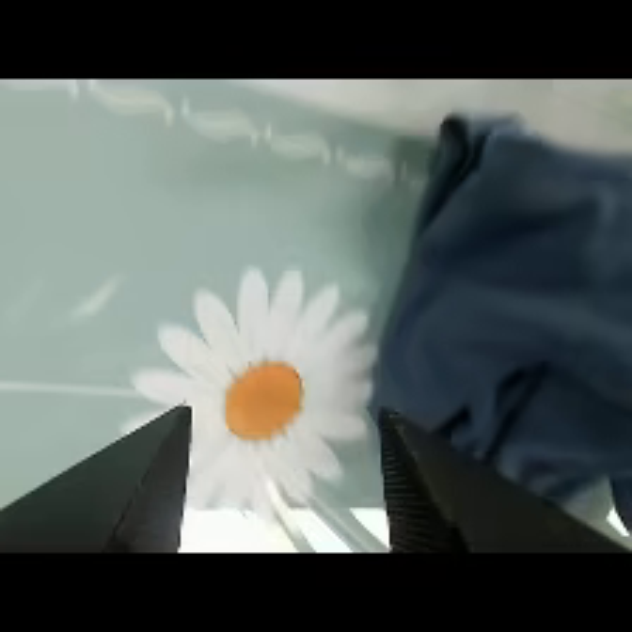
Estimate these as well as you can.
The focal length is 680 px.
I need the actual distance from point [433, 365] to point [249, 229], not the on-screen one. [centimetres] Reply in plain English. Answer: In the real scene, point [433, 365] and point [249, 229] are separated by 11.2 cm, point to point.
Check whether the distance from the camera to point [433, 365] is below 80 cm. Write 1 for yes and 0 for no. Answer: 1
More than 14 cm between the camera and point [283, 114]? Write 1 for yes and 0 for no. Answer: 1
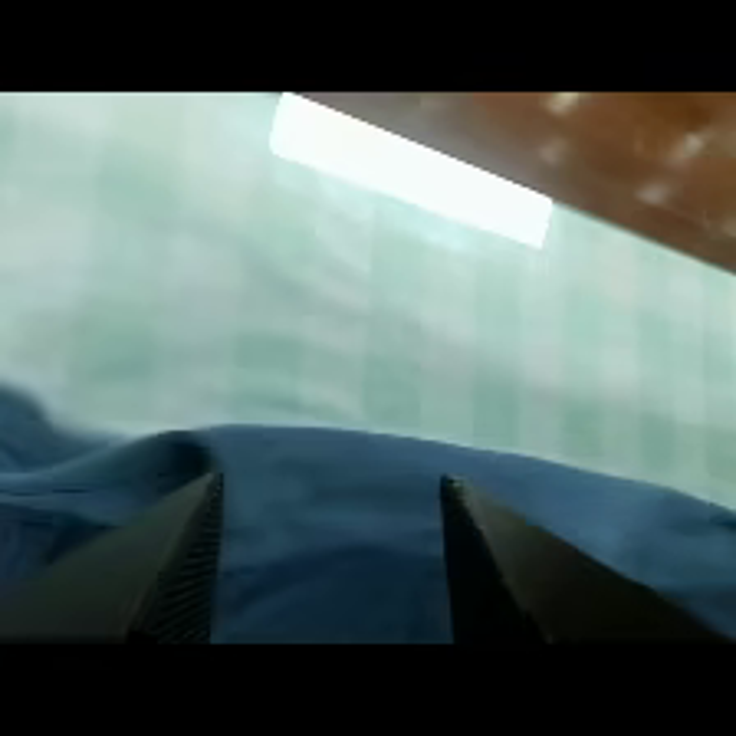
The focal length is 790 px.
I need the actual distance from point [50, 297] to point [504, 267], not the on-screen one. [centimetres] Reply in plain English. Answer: In the real scene, point [50, 297] and point [504, 267] are separated by 27.5 cm, point to point.
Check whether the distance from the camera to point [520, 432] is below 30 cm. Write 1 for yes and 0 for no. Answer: 0
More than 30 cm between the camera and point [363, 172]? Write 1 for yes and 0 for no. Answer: 1
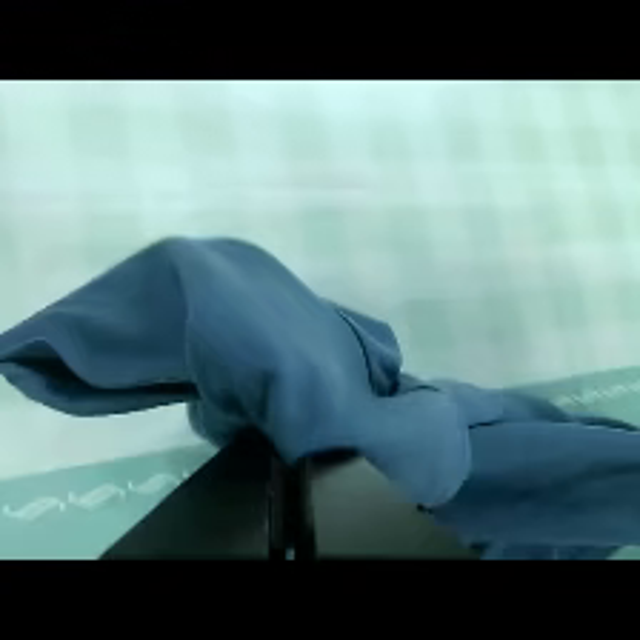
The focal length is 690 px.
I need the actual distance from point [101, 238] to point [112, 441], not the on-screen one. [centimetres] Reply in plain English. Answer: In the real scene, point [101, 238] and point [112, 441] are separated by 13.4 cm, point to point.
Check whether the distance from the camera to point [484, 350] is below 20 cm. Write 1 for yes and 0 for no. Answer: 0
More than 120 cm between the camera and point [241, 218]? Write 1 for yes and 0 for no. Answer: 0
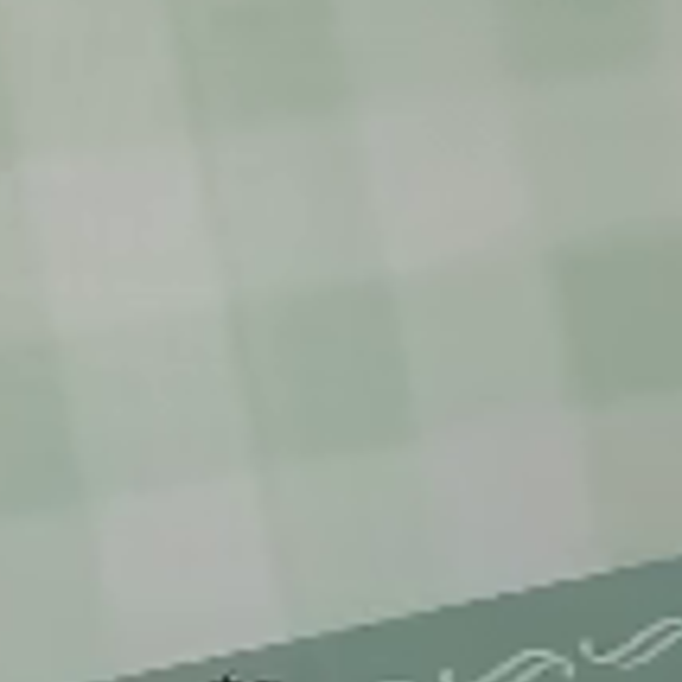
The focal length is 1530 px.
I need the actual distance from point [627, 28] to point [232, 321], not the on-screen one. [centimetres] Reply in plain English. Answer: In the real scene, point [627, 28] and point [232, 321] are separated by 12.1 cm, point to point.
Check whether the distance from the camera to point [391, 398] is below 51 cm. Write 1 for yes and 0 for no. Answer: 1
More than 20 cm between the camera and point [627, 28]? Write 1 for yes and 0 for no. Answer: 1
